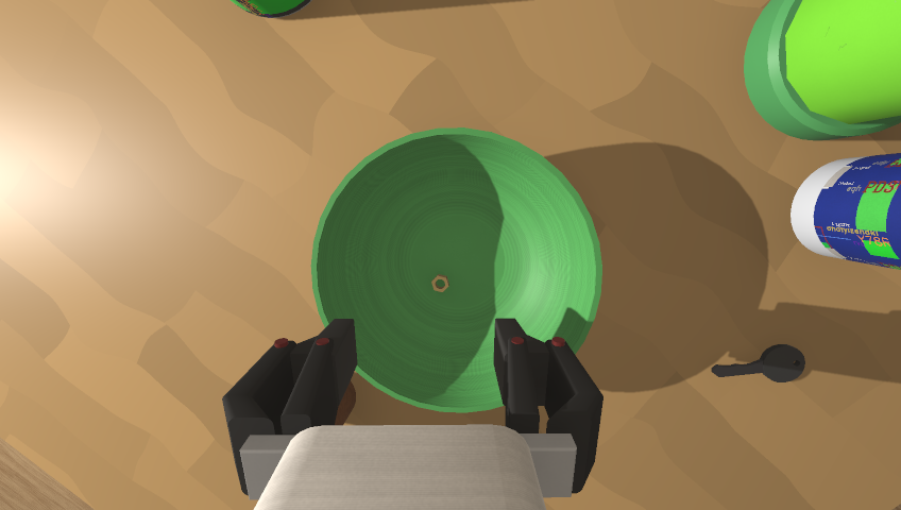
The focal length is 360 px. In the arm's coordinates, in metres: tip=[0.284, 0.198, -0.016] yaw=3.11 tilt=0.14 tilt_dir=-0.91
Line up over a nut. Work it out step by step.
Nut: at (436, 286)
Where the gripper would land: (442, 296)
Offset right in the image: about -0.003 m
Offset up in the image: about 0.007 m
Image right, in the arm's axes = (cos(yaw), sin(yaw)) = (cos(3.11), sin(3.11)) = (-1.000, 0.032)
Image up, in the arm's axes = (-sin(yaw), cos(yaw)) = (-0.032, -1.000)
Move = offset right * image right + offset up * image up = -0.003 * (-1.000, 0.032) + 0.007 * (-0.032, -1.000) = (0.003, -0.007) m
Goal = tip + move = (0.284, 0.198) + (0.003, -0.007) = (0.287, 0.191) m
Length of the move = sqrt(0.003^2 + (-0.007)^2) = 0.008 m
Lined up before moving (within 0.02 m)? 0.008 < 0.02, so yes
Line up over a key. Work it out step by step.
Key: at (768, 364)
Where the gripper would land: (442, 296)
Offset right in the image: about 0.200 m
Offset up in the image: about -0.041 m
Image right, in the arm's axes = (cos(yaw), sin(yaw)) = (cos(3.11), sin(3.11)) = (-1.000, 0.032)
Image up, in the arm's axes = (-sin(yaw), cos(yaw)) = (-0.032, -1.000)
Move = offset right * image right + offset up * image up = 0.200 * (-1.000, 0.032) + (-0.041) * (-0.032, -1.000) = (-0.199, 0.047) m
Goal = tip + move = (0.284, 0.198) + (-0.199, 0.047) = (0.085, 0.245) m
Length of the move = sqrt((-0.199)^2 + 0.047^2) = 0.204 m
Lined up before moving (within 0.02 m)? 0.204 >= 0.02, so no
